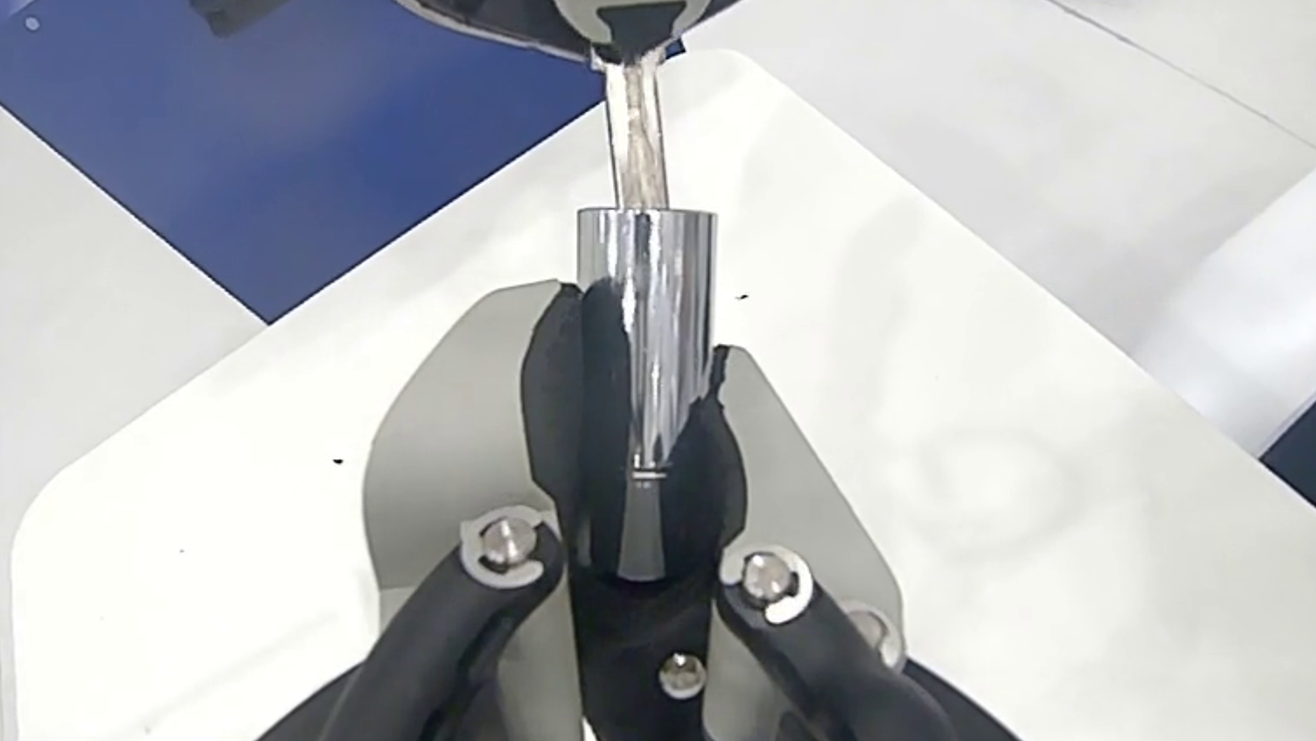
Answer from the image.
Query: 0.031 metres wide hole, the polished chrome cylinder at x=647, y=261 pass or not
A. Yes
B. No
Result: A
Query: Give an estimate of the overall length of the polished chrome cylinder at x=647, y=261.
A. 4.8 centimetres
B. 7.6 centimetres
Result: A
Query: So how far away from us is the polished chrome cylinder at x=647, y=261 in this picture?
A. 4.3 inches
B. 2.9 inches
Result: A
